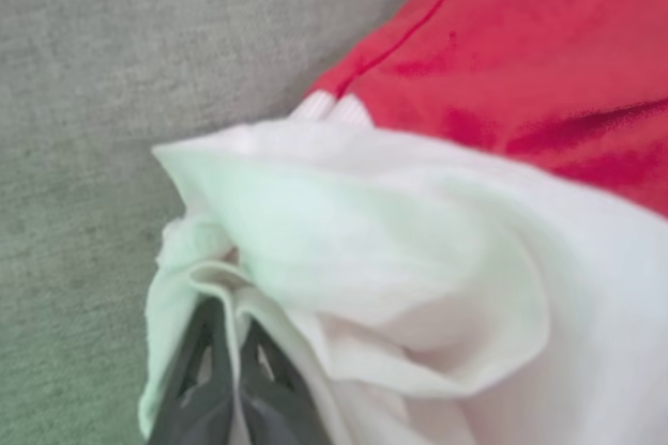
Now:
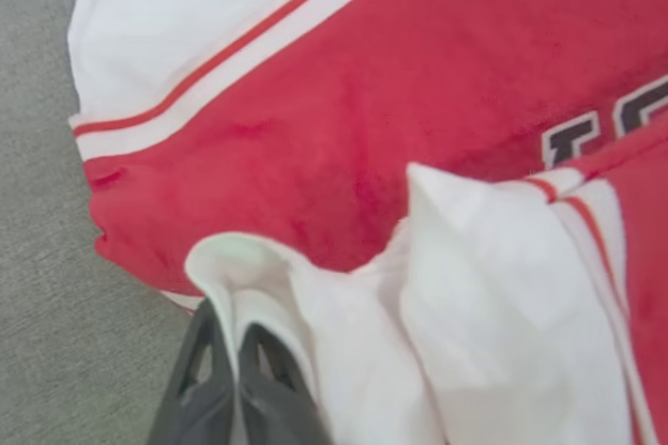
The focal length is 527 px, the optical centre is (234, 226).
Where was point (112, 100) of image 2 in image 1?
out of view
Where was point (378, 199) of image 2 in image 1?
out of view
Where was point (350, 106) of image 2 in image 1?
out of view
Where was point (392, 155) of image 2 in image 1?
out of view
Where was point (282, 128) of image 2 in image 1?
out of view
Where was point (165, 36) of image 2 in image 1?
out of view
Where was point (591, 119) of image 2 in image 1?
out of view
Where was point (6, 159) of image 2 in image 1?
out of view
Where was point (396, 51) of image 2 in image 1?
out of view
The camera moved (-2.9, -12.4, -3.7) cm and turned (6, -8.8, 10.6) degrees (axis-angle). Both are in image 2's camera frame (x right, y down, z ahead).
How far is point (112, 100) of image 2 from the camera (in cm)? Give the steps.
Match in image 1: out of view, so can't triangulate
Depth by eye ≈ 19.9 cm
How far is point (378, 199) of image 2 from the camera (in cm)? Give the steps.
Match in image 1: out of view, so can't triangulate
Depth by eye ≈ 17.2 cm
